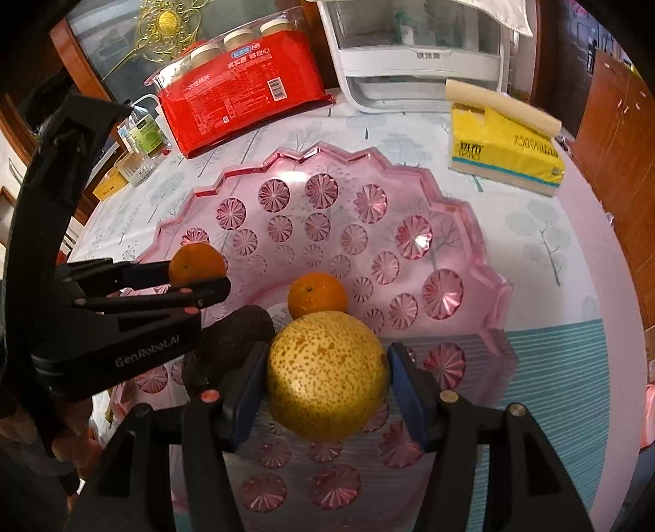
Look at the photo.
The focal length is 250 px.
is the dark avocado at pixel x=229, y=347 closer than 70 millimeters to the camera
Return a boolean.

false

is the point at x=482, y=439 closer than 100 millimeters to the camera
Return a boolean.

true

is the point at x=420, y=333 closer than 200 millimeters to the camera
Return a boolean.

true

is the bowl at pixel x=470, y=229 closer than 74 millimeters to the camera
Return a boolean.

false

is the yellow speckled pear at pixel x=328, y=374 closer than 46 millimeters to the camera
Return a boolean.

false

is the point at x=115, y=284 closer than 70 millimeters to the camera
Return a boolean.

false

